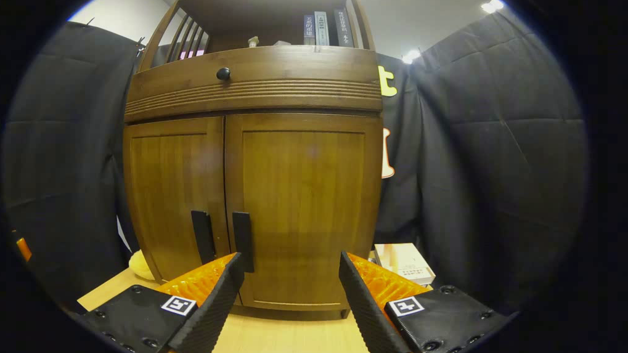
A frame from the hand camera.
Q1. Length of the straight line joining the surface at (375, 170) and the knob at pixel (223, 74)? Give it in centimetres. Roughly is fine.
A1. 32 centimetres

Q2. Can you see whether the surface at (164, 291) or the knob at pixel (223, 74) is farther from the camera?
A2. The knob at pixel (223, 74)

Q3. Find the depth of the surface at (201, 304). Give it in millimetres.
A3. 67 millimetres

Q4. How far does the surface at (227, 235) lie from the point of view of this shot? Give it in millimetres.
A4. 333 millimetres

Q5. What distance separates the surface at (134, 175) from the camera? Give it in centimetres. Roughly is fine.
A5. 30 centimetres

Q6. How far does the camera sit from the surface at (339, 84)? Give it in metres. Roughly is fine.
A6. 0.29 metres

